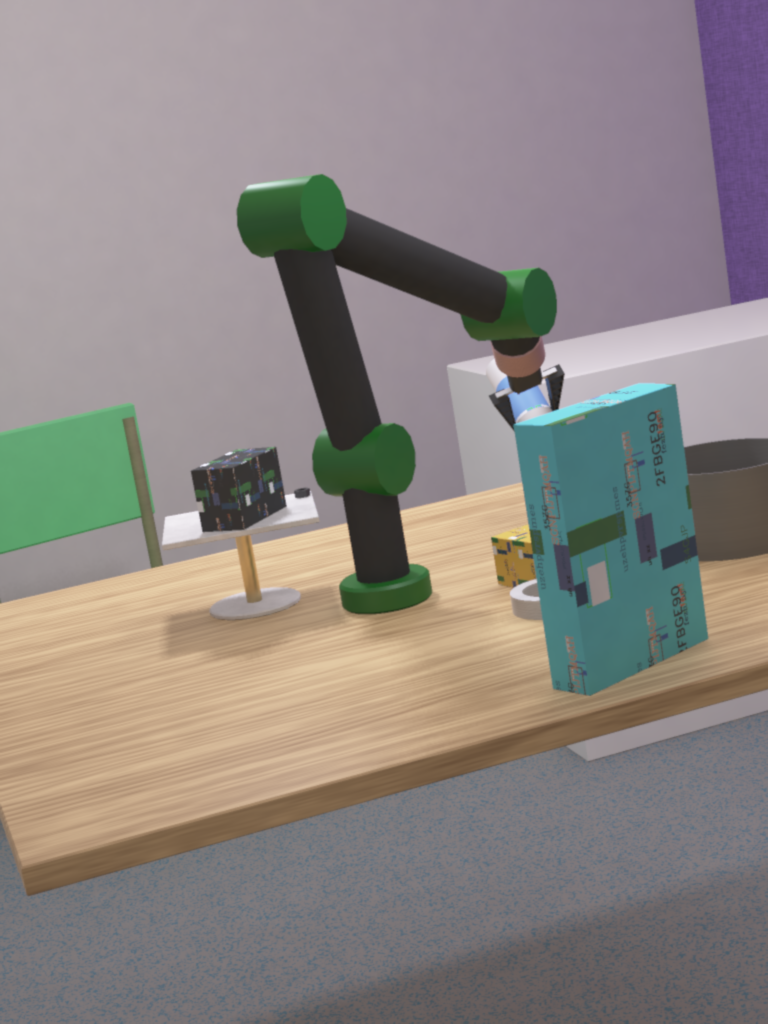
> For the box at (612, 535) and the spot at (196, 366), whose distance to the camera is larger?
the spot at (196, 366)
> Tell me how far into the scene the spot at (545, 592) sits, measured from the camera.
1.83 m
> Check whether the spot at (383, 519) lies at a greater depth than the spot at (570, 560).
yes
> What's the distance to the spot at (339, 428) from the camera position?
2.22 m
> Checking: how far is the spot at (147, 823) from my camera right now?
1.67 m
> Estimate the distance between the camera and the spot at (591, 601).
1.81 m
> Please estimate how far the spot at (196, 366) lies from the spot at (383, 519).
2.68 m
